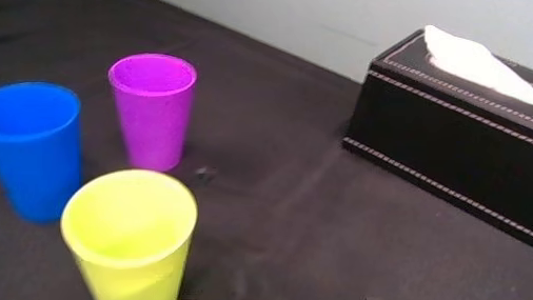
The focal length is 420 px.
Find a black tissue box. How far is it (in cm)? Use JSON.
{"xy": [506, 158], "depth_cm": 32.6}
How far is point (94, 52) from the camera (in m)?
0.499
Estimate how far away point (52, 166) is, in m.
0.261
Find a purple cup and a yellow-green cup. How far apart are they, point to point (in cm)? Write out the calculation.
Purple cup: at (152, 84), depth ≈ 35.1 cm
Yellow-green cup: at (126, 224), depth ≈ 24.1 cm
Gap in the image plane ≈ 10.8 cm
Depth gap = 35.1 - 24.1 = 11.0 cm
Distance = sqrt(gap in the image plane^2 + depth gap^2) = sqrt(10.8^2 + 11.0^2) = 15.4 cm
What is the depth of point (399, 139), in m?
0.377
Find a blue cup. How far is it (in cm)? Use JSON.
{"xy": [23, 124], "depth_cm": 29.0}
